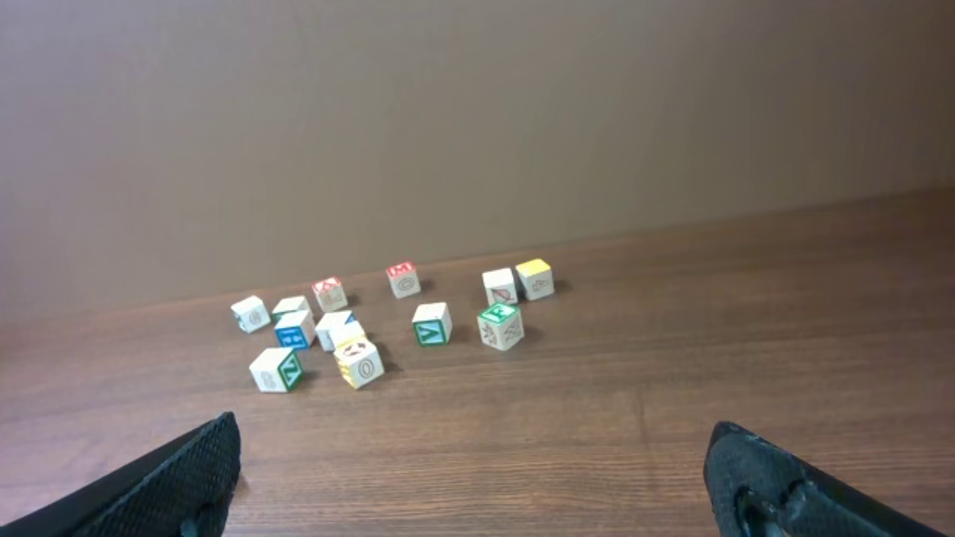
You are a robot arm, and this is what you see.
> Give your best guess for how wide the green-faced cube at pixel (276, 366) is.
1.7 in
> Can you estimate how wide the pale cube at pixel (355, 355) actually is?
1.4 in
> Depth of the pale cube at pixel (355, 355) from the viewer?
16.8 in
